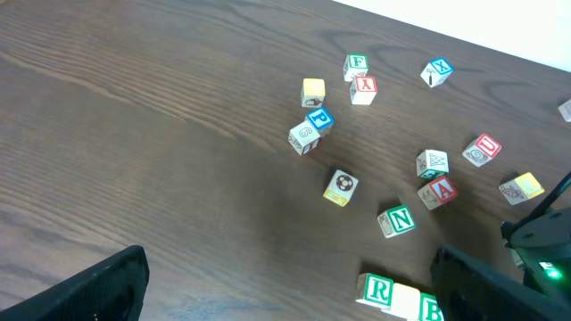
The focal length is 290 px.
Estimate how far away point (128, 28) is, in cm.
47.8
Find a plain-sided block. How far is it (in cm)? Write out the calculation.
Position in the image: (342, 186)
Edge pixels: (334, 201), (348, 174)
Apparent size = √((348 - 334)² + (201 - 174)²) = 30 px
True size ≈ 3.8 cm
Depth = focal length × true size / apparent size = 290 × 3.8 / 30 = 36.7 cm
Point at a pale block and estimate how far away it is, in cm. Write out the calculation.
Position in the image: (314, 85)
Edge pixels: (301, 93), (325, 93)
Apparent size = 325 - 301 = 24 px
True size ≈ 3.5 cm
Depth = focal length × true size / apparent size = 290 × 3.5 / 24 = 42.3 cm
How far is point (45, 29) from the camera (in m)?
0.461
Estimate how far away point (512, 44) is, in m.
0.517
